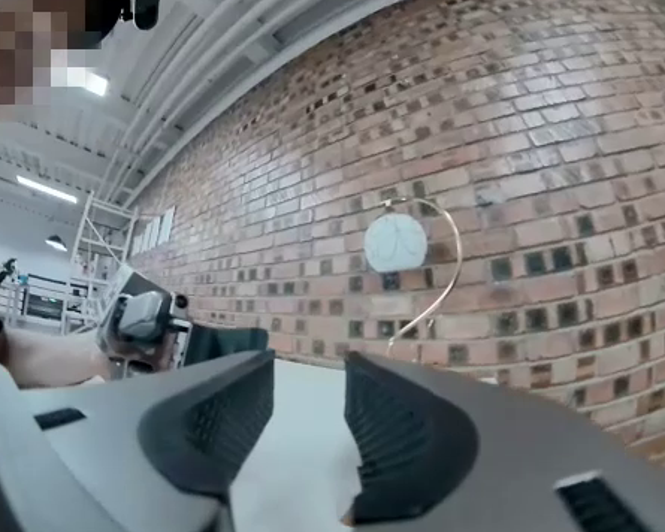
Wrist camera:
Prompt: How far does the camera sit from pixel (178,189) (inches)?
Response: approx. 59.8 inches

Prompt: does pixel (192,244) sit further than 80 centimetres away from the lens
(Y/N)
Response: Y

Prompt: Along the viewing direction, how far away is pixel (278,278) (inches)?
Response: approx. 30.7 inches

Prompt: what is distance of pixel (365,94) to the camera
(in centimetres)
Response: approx. 71.5 centimetres

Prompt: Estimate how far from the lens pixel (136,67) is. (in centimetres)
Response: approx. 119.3 centimetres

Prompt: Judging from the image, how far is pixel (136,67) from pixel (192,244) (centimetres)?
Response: approx. 202.4 centimetres

